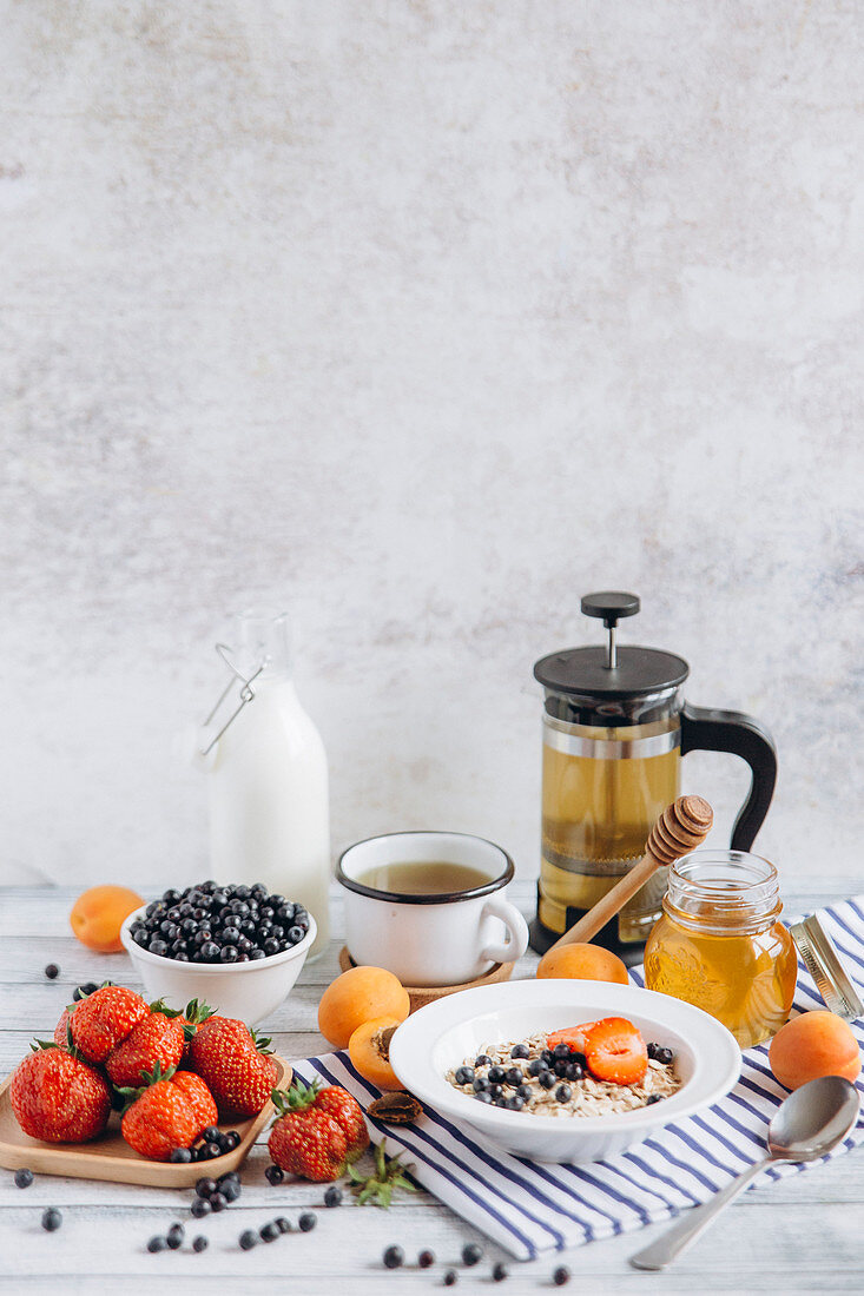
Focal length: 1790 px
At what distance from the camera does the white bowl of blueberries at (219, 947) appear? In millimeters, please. 1019 millimeters from the camera.
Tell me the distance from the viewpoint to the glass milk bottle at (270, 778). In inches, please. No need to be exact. It's 45 inches away.
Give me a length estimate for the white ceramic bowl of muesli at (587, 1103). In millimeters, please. I'd guess 185 millimeters.
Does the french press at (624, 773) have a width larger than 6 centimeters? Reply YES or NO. YES
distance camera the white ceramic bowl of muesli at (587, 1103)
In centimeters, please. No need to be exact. Roughly 92 centimeters.
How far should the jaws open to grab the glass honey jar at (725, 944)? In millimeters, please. The glass honey jar at (725, 944): about 81 millimeters.
